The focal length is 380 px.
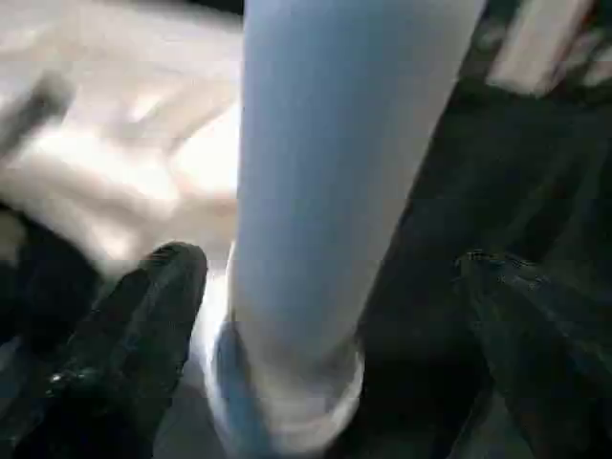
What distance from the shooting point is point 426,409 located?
0.171 meters

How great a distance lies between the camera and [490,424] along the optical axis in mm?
166

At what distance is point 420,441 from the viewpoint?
0.160 metres

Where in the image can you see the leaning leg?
[336,142]

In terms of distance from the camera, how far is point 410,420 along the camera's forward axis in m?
0.167
